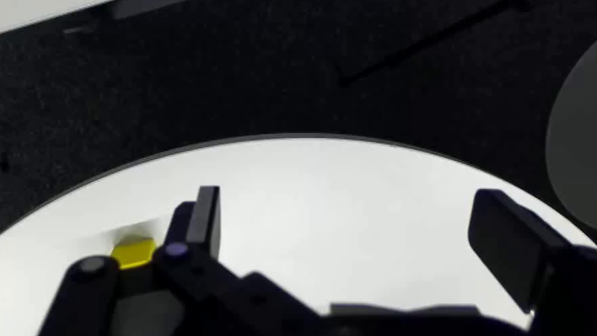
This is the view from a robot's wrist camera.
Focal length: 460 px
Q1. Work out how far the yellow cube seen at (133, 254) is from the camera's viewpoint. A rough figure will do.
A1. About 52 cm

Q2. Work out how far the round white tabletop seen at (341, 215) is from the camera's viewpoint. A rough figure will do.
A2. About 58 cm

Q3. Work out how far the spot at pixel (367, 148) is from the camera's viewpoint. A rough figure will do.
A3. About 55 cm

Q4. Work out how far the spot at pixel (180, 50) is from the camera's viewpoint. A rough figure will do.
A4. About 119 cm

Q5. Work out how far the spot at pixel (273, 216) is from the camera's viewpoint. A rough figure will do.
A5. About 56 cm

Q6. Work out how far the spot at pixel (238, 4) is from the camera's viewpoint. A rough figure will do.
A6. About 118 cm

